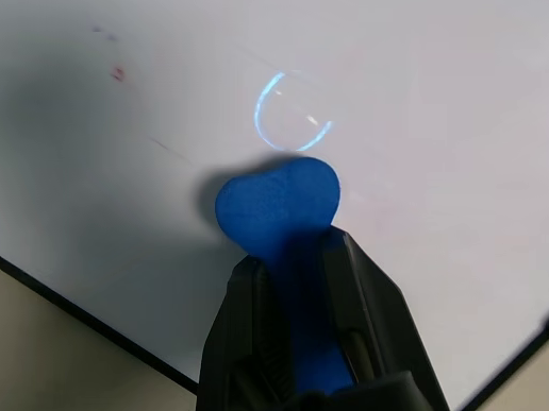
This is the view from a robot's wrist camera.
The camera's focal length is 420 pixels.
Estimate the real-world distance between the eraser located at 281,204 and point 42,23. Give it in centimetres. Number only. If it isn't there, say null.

9.6

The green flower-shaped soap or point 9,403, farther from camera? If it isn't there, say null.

null

